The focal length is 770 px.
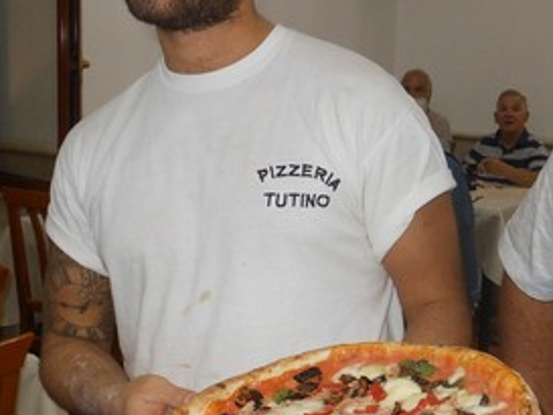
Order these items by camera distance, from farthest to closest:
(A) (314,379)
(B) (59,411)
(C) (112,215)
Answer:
(B) (59,411) → (C) (112,215) → (A) (314,379)

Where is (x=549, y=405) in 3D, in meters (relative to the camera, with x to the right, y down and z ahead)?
(0.45, 0.33, 1.25)

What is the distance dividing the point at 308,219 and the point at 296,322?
0.52ft

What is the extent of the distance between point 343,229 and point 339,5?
12.5 feet

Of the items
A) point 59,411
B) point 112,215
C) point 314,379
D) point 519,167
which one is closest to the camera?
point 314,379

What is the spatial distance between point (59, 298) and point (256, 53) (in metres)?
0.55

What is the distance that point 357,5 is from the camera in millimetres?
4927

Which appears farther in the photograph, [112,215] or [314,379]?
[112,215]

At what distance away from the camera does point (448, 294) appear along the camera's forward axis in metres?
1.19

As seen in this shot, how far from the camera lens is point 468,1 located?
5.05 metres

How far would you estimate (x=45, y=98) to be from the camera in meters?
3.39

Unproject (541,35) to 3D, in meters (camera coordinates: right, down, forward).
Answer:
(1.74, -1.13, 4.81)

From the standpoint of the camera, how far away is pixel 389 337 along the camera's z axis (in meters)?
1.31

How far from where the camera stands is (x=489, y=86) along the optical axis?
507 centimetres

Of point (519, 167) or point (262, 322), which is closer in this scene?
point (262, 322)

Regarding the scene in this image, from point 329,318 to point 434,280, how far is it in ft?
0.57

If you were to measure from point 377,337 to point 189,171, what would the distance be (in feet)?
1.33

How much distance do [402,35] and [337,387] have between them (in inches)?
180

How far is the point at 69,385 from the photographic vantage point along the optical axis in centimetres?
130

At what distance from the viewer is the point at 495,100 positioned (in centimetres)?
504

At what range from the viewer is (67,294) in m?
1.43

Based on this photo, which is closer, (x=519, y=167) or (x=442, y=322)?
(x=442, y=322)

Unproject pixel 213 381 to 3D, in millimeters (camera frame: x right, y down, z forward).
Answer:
(-91, 264, 1225)
